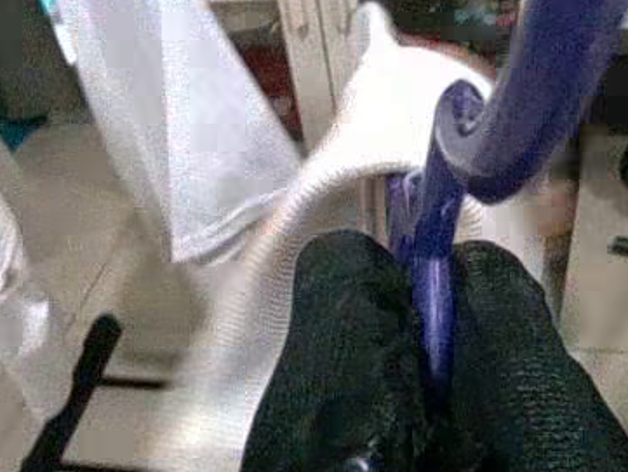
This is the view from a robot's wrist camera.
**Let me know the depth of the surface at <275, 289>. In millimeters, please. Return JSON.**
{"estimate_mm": 123}

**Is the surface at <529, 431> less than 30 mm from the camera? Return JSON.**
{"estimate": false}

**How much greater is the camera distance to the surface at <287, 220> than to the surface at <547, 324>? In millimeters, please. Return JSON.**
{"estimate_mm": 46}

